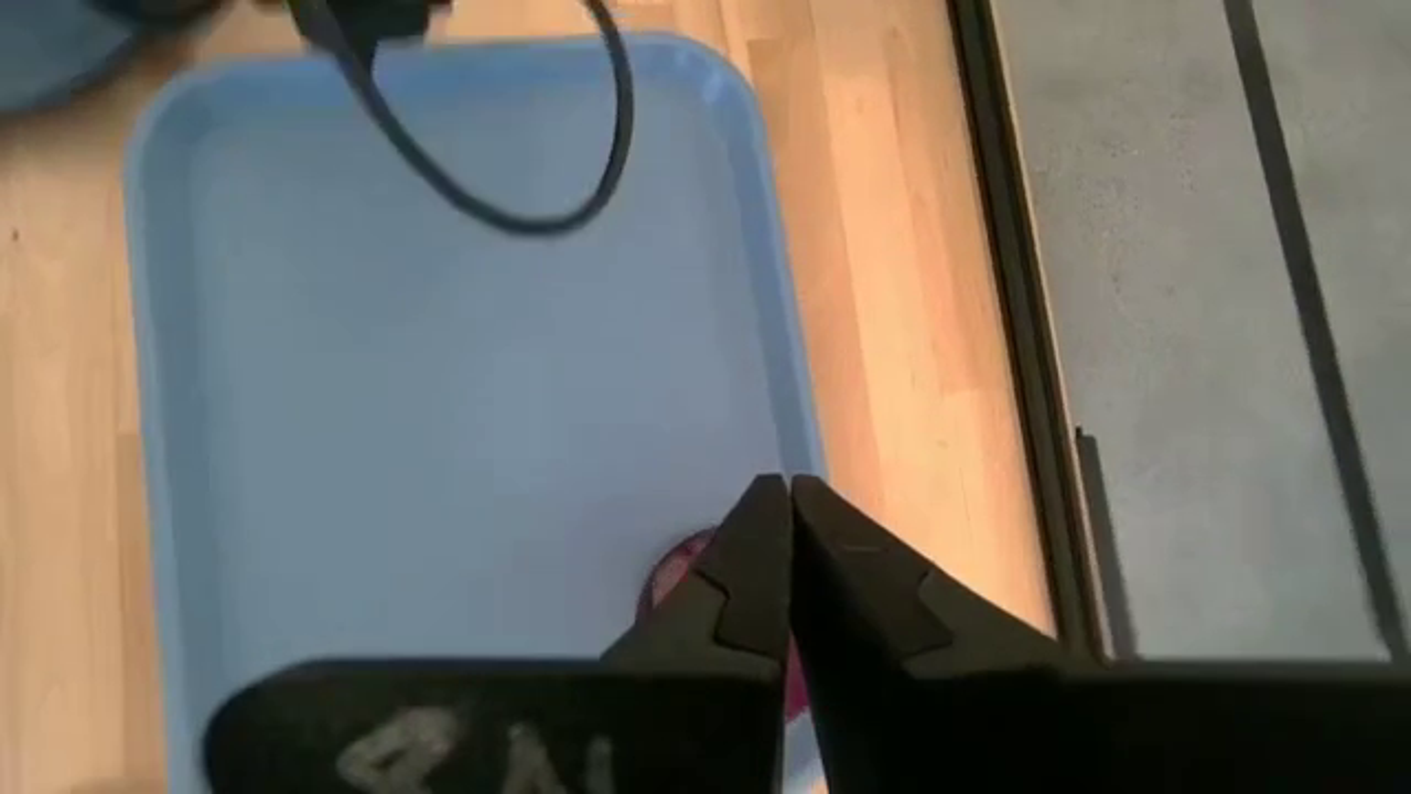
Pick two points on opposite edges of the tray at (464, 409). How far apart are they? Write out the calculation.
Physical size ≈ 35.0 cm
Edges: (143, 432), (807, 381)
Apparent size = √((807 - 143)² + (432 - 381)²) = 666 px
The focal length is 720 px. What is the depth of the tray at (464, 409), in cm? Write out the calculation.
Distance from the camera = focal length × physical size / apparent size = 720 × 35.0 / 666 = 37.8 cm
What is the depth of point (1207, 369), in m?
1.450
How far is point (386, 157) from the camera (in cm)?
41.6
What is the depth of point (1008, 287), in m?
0.458
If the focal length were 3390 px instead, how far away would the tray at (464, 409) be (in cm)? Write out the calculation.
Distance from the camera = focal length × physical size / apparent size = 3390 × 35.0 / 666 = 178.2 cm
